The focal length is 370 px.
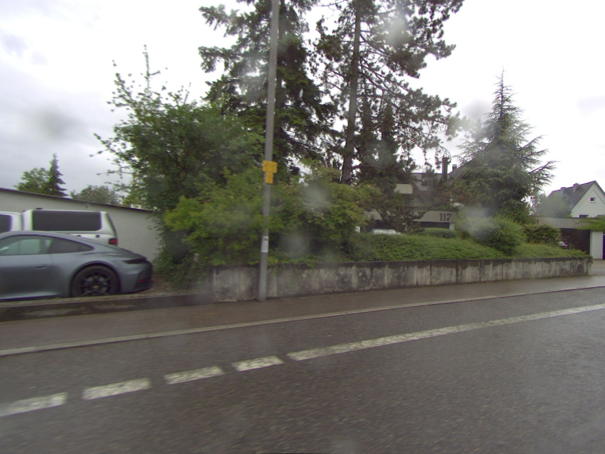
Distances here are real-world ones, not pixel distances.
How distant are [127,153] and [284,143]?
4482 millimetres

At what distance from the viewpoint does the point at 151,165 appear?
8.34 metres

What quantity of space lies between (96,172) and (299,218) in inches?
198

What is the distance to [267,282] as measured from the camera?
24.1 feet

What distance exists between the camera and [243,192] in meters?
7.54

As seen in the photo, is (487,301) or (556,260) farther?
(556,260)

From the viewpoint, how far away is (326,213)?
831 cm

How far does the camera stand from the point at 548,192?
33288 mm

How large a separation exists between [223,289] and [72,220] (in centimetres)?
455

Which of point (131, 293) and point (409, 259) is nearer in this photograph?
point (131, 293)

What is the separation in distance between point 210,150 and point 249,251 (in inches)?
113

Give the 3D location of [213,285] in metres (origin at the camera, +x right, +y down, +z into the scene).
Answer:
(-1.64, 1.03, 6.80)

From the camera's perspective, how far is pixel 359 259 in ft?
29.5

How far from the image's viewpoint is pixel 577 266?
13.3 meters

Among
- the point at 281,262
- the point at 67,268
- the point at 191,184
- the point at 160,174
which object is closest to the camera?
the point at 67,268

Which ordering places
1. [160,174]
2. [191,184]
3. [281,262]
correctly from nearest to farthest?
[281,262] → [191,184] → [160,174]

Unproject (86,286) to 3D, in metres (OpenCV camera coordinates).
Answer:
(-3.68, 0.97, 6.27)

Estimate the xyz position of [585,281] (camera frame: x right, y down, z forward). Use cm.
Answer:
(846, 157, 1130)

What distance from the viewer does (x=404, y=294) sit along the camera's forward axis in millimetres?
8766

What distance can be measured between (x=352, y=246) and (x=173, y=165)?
15.4 ft

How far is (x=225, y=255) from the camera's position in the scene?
23.5 feet

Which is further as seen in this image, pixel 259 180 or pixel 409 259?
pixel 409 259

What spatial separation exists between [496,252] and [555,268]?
2.95 meters
